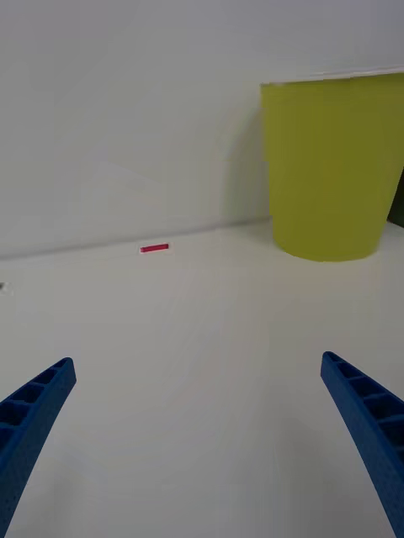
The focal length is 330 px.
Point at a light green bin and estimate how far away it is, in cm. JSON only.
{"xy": [332, 169], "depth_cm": 38.9}
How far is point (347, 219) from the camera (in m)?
0.422
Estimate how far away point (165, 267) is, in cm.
49.4
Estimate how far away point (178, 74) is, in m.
0.460
